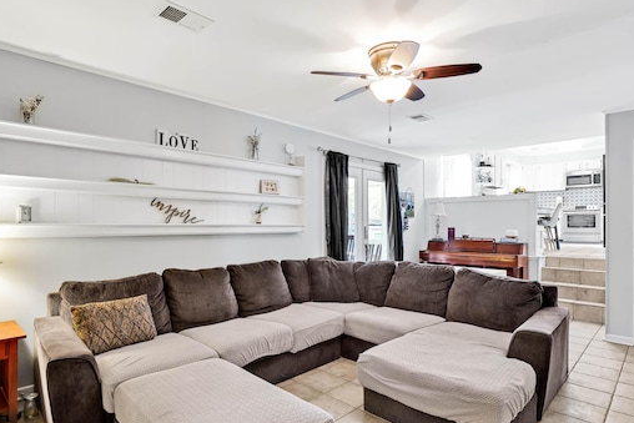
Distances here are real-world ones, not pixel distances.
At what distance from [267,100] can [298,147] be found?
1052 mm

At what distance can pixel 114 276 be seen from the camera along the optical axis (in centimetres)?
313

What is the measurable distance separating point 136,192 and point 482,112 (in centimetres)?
369

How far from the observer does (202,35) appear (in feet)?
8.20

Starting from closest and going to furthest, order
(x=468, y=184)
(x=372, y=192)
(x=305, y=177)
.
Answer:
(x=305, y=177) < (x=372, y=192) < (x=468, y=184)

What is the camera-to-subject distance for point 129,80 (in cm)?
325

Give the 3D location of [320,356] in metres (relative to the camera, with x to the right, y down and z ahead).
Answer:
(0.02, 1.30, 3.37)

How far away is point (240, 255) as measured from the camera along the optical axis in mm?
4102

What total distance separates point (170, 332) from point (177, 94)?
2.18 m

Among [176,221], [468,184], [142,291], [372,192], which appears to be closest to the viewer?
[142,291]

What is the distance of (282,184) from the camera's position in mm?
4595

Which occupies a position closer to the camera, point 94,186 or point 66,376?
point 66,376

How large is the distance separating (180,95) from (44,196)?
4.92ft

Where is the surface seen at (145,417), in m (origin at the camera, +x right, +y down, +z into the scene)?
(-0.81, 0.97, 1.72)

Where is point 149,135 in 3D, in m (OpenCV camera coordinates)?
(-1.53, -0.69, 3.41)

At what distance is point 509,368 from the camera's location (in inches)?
89.9

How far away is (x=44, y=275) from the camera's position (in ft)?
9.07

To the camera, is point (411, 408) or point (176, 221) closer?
point (411, 408)

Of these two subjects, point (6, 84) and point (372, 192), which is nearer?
point (6, 84)

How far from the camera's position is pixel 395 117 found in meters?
4.51

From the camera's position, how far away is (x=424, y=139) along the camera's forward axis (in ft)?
18.4

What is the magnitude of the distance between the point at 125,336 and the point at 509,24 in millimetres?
3205

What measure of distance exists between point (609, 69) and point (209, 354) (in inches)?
147
